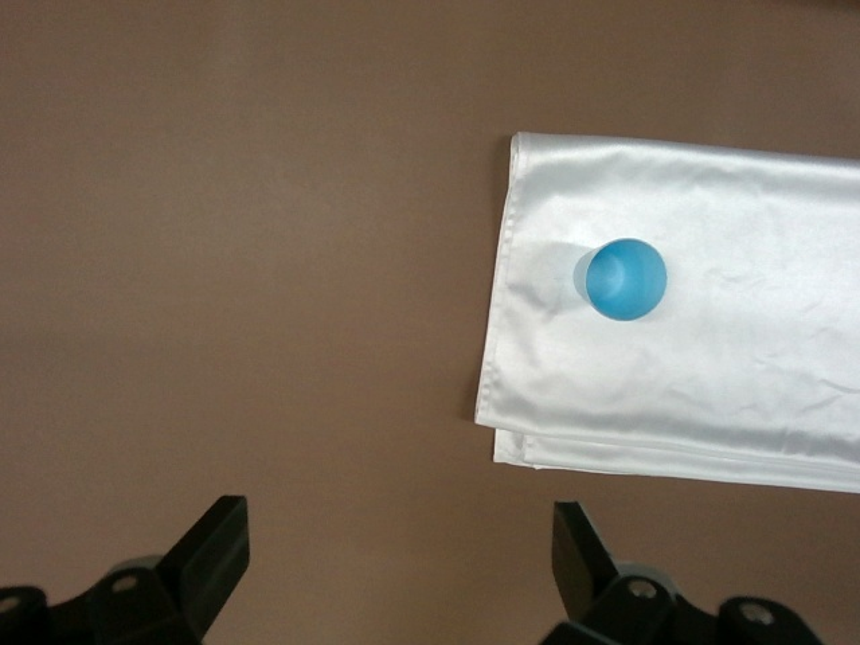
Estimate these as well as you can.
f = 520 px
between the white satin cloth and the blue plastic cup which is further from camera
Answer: The white satin cloth.
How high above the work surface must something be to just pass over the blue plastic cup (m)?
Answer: 0.092 m.
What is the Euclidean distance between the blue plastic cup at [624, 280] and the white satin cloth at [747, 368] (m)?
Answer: 0.216 m.
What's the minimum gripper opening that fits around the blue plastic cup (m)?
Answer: 0.074 m.
